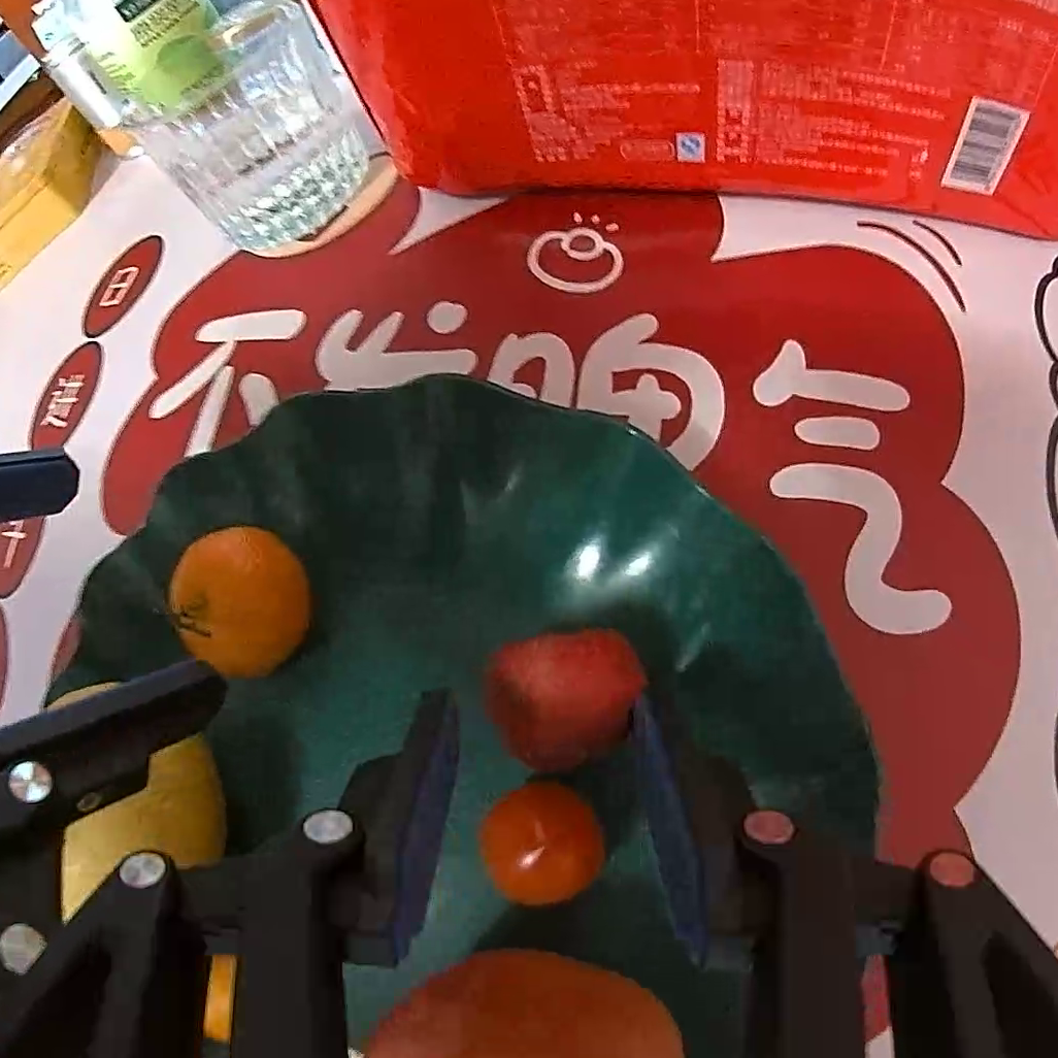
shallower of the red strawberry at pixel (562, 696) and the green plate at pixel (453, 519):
The red strawberry
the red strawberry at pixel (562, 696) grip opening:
1.3 in
